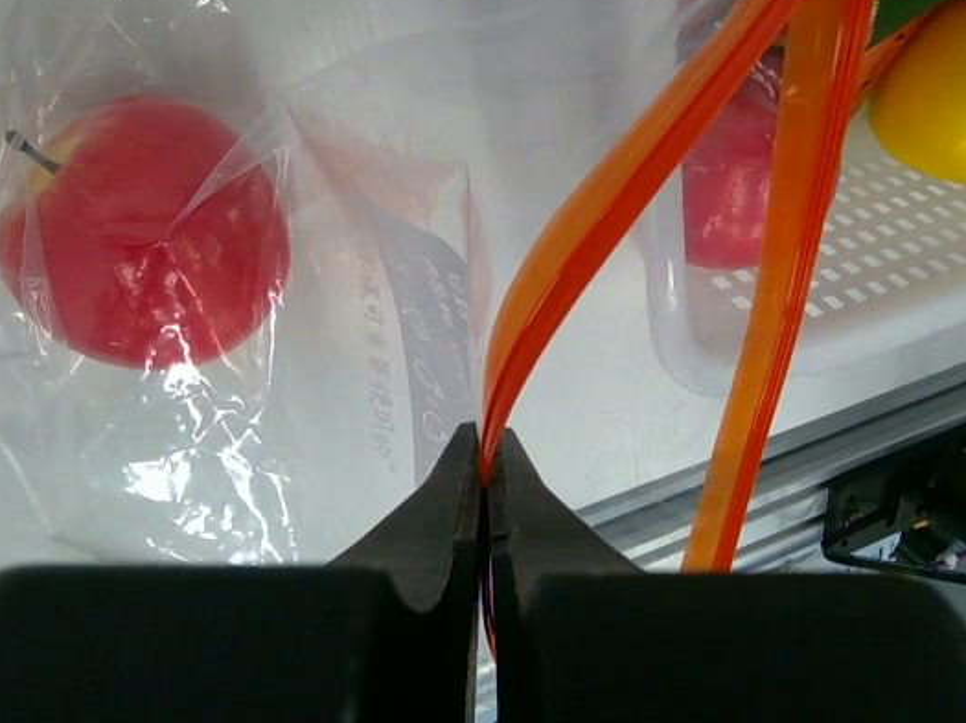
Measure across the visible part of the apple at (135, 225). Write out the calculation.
Physical span ≈ 8.8 cm
Endpoints: (85, 114), (198, 363)
Span in pixels = √((198 - 85)² + (363 - 114)²) = 273 px
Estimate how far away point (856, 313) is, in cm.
26.7
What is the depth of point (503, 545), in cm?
8.7
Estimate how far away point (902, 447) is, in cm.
47.5
